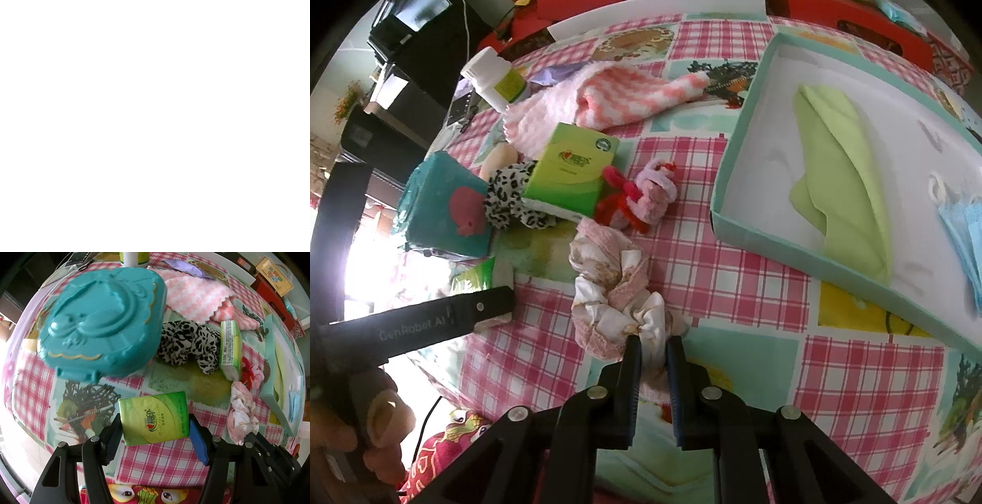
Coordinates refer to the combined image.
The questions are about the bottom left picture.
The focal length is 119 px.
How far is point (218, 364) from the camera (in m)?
0.116
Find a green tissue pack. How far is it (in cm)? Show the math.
Pixel: (153, 418)
Edge pixels: (121, 422), (188, 414)
Apparent size = sqrt((188 - 121)**2 + (422 - 414)**2) = 67 px
Real size ~ 6.1 cm
Depth = focal length * real size / apparent size = 119 * 6.1 / 67 = 10.8 cm
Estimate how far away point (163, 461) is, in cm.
12.1
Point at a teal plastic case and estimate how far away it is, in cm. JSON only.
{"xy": [101, 321], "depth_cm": 4.5}
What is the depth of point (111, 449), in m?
0.075
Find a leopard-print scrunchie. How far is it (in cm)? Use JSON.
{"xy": [187, 342], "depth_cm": 10.3}
